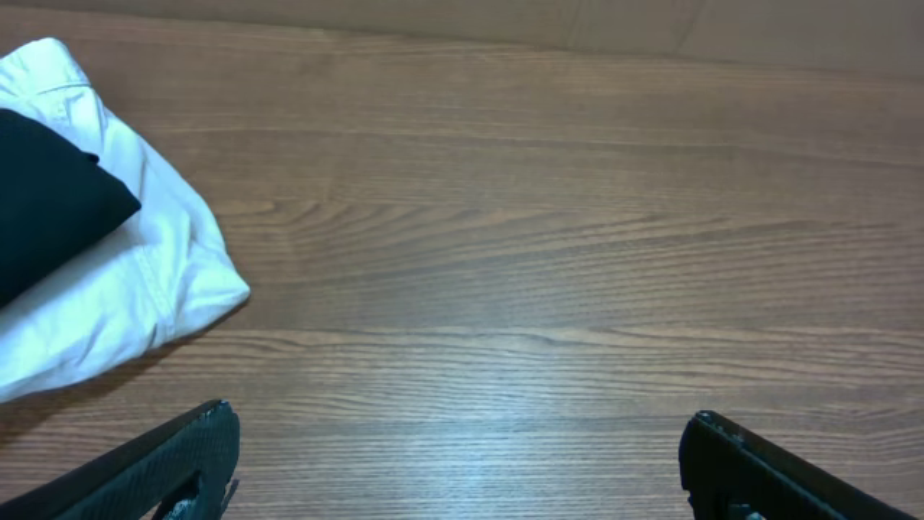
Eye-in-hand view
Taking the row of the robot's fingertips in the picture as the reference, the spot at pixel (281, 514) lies below it.
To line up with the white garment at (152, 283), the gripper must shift left.
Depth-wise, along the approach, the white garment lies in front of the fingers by 20 centimetres.
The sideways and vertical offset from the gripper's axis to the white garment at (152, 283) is 21 centimetres left and 8 centimetres down.
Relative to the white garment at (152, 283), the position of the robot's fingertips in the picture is lower.
